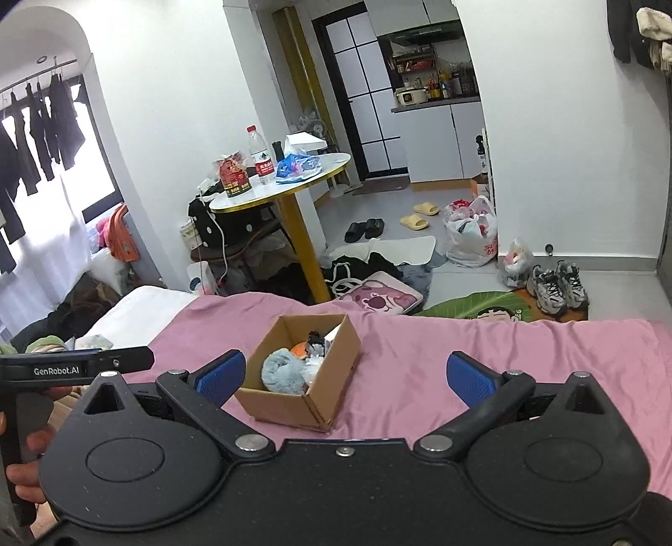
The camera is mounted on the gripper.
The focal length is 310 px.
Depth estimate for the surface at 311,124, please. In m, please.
2.869
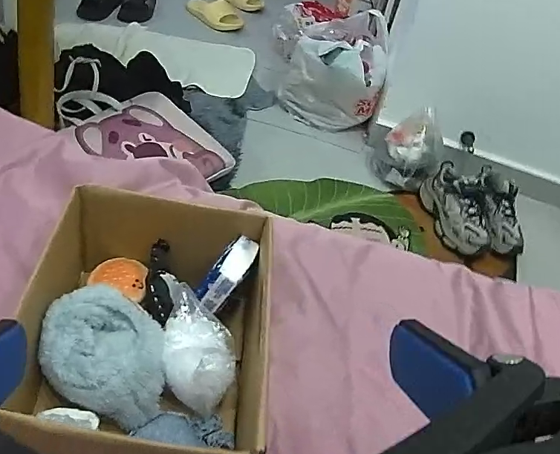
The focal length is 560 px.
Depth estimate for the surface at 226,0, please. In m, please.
1.922
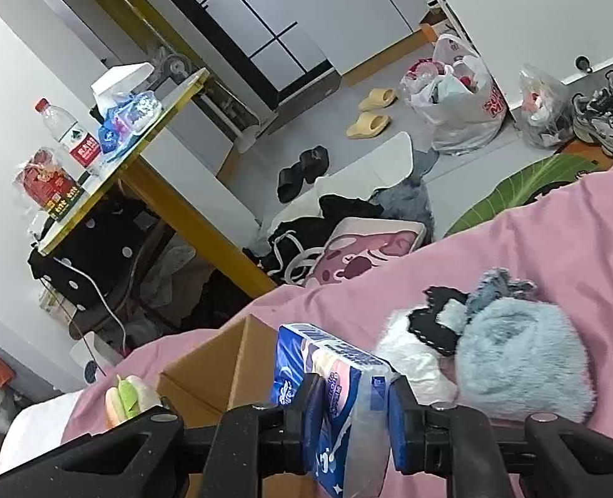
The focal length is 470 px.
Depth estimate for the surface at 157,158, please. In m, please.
1.655
